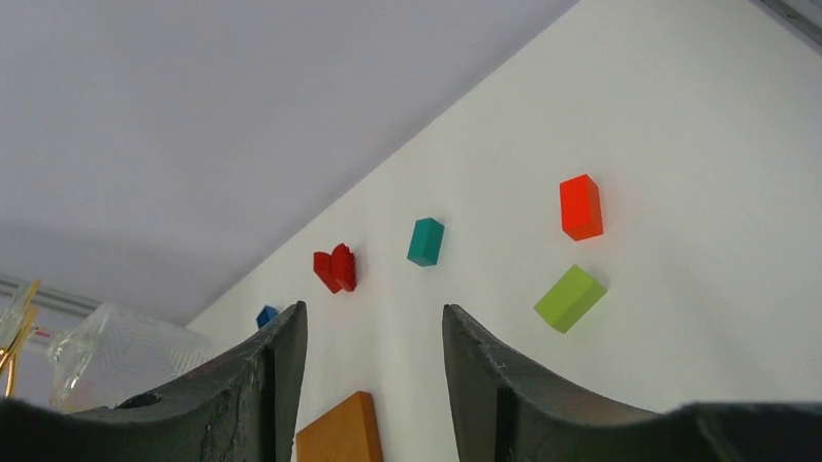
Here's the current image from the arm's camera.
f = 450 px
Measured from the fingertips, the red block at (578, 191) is 30.0 cm away.
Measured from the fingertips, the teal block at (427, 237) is 36.5 cm away.
